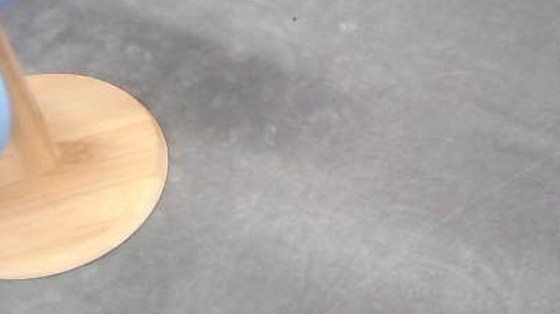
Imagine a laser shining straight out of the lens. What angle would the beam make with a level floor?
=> 52°
